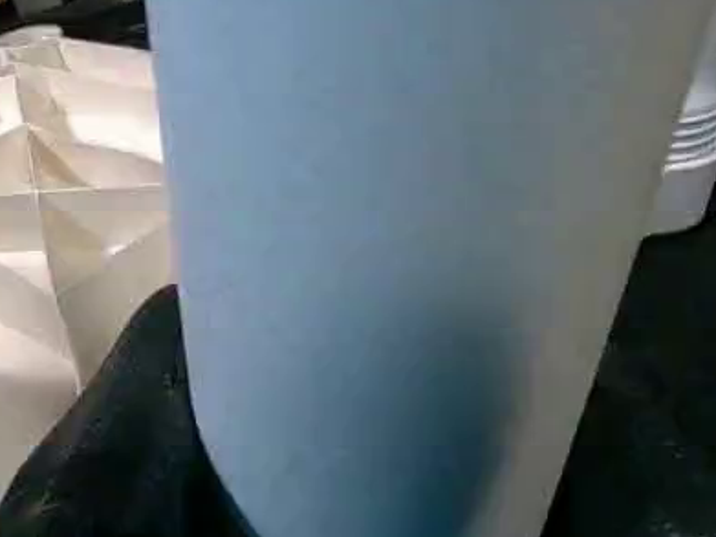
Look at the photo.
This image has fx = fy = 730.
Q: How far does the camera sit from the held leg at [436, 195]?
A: Somewhere near 5.0 centimeters.
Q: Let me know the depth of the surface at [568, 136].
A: Maybe 5.0 centimeters.
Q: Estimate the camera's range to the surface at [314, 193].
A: It's roughly 5.1 centimeters from the lens.
